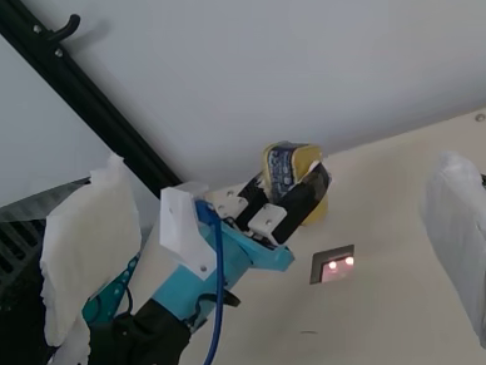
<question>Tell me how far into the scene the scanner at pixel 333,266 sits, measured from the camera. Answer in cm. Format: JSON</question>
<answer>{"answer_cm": 65.8}</answer>
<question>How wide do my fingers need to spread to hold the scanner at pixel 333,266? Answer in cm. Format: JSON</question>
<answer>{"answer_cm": 5.9}</answer>
